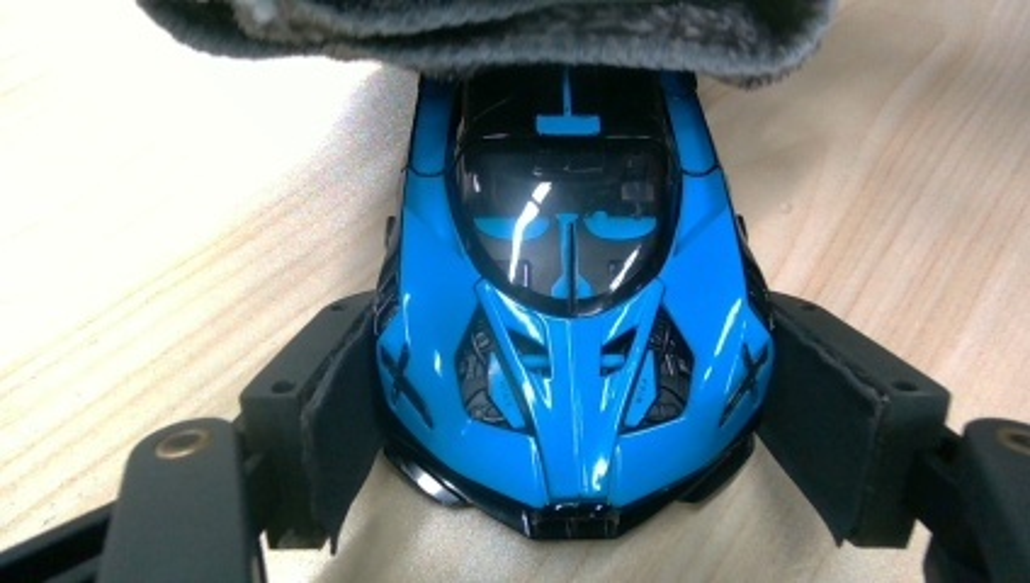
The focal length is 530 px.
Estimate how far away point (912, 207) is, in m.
0.13
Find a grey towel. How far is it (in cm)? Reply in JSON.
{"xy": [742, 42], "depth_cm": 8.5}
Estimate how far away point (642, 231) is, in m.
0.09
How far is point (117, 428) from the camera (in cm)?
10.3
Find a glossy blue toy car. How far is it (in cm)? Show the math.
Location: (574, 324)
Endpoints: (375, 302), (766, 302)
Size in the image = 766 - 375 = 391 px
Real size ≈ 6.1 cm
Depth = focal length · real size / size in the image = 530 · 6.1 / 391 = 8.3 cm
